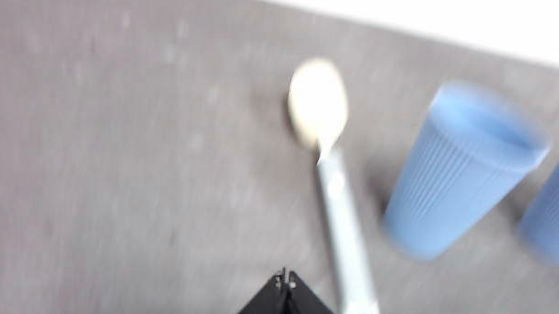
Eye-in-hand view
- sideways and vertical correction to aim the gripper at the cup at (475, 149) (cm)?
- right: 11.9 cm and up: 1.0 cm
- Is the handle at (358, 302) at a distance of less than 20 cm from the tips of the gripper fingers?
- yes
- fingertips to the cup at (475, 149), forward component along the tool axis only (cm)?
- 14.3 cm
